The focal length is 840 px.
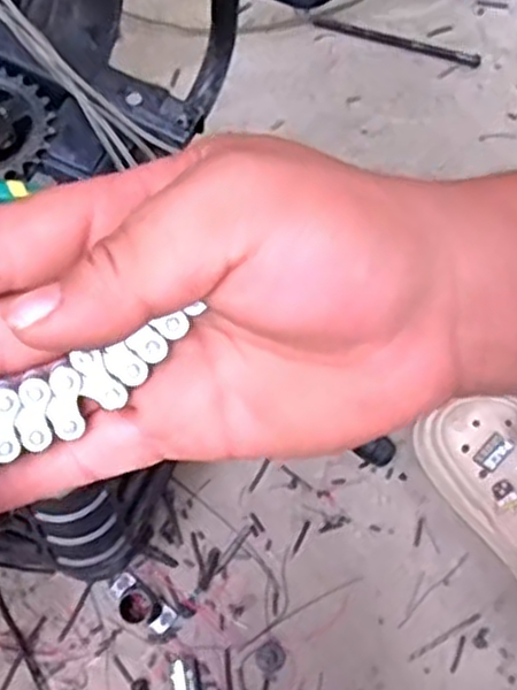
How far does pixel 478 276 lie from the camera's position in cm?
21.8

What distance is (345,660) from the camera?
75.7 cm

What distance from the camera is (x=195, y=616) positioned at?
75.7 cm

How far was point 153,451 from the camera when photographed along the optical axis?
9.26 inches

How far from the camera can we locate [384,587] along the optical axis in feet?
2.556

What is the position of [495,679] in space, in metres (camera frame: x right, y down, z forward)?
(0.214, 0.302, 0.757)

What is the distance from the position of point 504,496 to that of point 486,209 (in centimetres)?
55.6

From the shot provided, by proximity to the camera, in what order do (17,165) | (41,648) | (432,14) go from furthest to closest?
(432,14)
(41,648)
(17,165)

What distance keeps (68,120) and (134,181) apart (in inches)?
14.64

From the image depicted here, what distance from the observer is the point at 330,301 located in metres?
0.197

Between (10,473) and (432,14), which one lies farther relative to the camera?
(432,14)

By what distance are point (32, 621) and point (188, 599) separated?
13.9cm

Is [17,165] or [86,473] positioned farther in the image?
[17,165]

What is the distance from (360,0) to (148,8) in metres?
0.253

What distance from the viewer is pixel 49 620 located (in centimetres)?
75.5

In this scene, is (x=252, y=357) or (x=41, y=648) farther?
(x=41, y=648)

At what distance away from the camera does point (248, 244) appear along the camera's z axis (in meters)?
0.190

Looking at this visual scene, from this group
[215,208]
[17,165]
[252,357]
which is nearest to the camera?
[215,208]

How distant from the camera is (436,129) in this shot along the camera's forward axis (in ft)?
3.172

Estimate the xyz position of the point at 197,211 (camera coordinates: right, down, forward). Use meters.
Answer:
(-0.014, -0.030, 0.191)

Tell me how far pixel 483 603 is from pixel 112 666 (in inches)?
13.46

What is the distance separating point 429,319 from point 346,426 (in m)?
0.036

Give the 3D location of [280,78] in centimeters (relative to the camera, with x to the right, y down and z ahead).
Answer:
(2.6, -30.8, 97.5)
